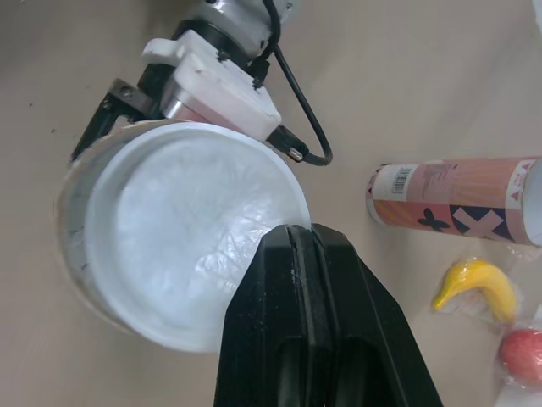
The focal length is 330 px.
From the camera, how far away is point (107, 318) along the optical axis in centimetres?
9.6

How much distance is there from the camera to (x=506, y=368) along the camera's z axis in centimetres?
49.2

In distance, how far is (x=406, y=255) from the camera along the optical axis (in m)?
0.380

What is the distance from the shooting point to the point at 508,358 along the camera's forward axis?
478mm

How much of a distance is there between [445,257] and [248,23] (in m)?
0.362

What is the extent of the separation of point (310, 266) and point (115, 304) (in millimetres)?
55

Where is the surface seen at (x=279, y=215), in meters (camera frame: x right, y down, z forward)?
(0.002, 0.003, 0.109)

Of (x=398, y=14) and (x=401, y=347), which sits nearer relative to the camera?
(x=401, y=347)

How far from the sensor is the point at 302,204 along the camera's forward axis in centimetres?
10.7

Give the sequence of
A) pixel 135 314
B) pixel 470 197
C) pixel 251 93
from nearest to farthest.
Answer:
1. pixel 135 314
2. pixel 251 93
3. pixel 470 197

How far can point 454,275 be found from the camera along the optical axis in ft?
1.323

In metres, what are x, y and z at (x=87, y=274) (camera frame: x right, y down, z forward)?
(-0.051, 0.019, 0.091)

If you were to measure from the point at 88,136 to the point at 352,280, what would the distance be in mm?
155

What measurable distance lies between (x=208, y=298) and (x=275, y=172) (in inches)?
1.78

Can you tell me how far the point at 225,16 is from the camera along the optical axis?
0.582 ft

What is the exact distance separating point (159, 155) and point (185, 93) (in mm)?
28

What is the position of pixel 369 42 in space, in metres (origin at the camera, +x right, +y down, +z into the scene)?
(0.093, -0.157, 0.323)

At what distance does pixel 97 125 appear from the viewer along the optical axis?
166 mm

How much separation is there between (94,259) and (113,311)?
0.015 metres

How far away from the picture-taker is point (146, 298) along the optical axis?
0.097 meters

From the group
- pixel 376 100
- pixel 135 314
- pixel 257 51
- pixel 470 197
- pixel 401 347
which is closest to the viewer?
pixel 401 347

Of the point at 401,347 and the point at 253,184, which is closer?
the point at 401,347

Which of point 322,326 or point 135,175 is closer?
point 322,326
